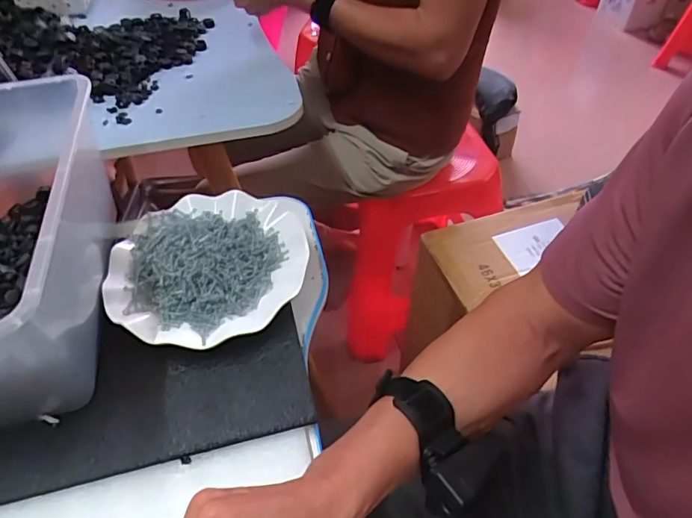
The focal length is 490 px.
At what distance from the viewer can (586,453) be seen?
0.432 metres

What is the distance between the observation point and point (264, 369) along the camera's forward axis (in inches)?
15.84

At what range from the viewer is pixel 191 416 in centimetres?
37.8

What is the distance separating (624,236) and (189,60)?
0.597 metres

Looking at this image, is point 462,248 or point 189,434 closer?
point 189,434

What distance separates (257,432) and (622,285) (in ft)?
0.921

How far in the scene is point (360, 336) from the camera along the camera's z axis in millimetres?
1128

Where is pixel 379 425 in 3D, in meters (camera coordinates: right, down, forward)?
(0.023, 0.116, 0.337)

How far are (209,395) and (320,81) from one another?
0.677m

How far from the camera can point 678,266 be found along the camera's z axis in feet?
0.950

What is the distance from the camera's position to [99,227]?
52.4cm

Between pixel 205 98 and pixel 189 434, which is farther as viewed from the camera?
pixel 205 98

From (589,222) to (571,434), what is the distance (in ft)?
0.719

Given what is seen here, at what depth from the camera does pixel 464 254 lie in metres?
0.765

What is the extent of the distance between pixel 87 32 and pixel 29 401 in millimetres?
584

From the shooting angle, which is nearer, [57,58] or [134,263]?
[134,263]

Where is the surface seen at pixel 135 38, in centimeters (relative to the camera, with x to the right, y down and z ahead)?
(-29.8, -31.2, 68.9)

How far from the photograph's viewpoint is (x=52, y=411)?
372mm

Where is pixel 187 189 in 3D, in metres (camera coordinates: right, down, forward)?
(-0.559, -0.247, 1.720)

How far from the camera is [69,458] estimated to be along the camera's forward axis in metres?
0.359

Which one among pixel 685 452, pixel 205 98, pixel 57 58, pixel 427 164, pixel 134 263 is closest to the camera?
pixel 685 452

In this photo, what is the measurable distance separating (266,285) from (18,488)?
235 mm

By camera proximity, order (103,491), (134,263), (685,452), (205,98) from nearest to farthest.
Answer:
1. (685,452)
2. (103,491)
3. (134,263)
4. (205,98)
